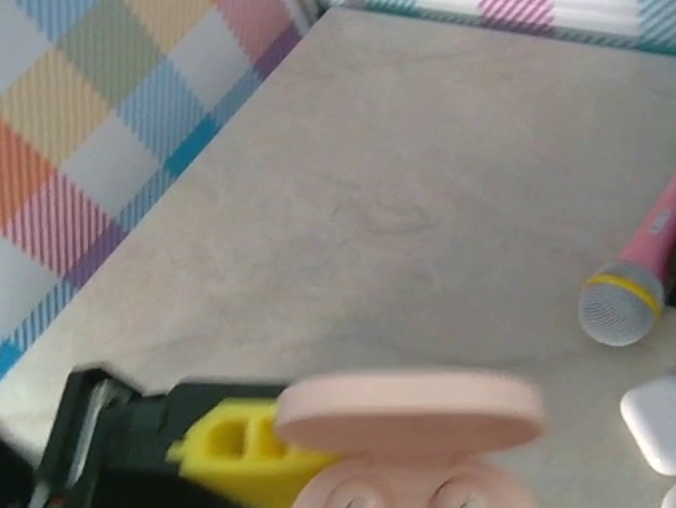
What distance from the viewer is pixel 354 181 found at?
614 millimetres

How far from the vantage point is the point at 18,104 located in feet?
2.132

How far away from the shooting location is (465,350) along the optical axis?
461 mm

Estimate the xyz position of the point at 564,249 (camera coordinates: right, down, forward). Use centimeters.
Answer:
(17.6, -0.4, 47.7)

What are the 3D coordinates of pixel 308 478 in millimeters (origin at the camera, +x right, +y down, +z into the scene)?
(-7, 57, 156)

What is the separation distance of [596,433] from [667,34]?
37.8 centimetres

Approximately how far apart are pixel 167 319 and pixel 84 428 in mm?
442

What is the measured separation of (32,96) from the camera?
65.7cm

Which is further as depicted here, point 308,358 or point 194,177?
point 194,177

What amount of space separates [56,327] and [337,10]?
49.4cm

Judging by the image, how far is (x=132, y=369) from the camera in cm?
58.9

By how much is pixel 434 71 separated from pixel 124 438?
574 millimetres

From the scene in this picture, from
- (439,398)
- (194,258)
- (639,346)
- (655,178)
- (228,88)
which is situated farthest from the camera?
(228,88)

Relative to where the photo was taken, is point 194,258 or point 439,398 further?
point 194,258

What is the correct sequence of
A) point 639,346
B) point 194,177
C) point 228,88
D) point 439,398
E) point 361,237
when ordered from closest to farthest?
point 439,398, point 639,346, point 361,237, point 194,177, point 228,88

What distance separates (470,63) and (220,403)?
562 mm

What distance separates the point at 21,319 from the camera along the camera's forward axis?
0.716 meters

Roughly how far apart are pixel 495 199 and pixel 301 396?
0.437 meters

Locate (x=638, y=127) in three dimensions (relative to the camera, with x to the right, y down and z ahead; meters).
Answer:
(0.252, -0.106, 0.516)

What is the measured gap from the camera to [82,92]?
27.16 inches

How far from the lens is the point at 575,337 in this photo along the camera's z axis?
0.431 m

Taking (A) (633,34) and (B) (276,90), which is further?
(B) (276,90)

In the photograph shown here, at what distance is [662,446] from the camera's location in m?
0.349
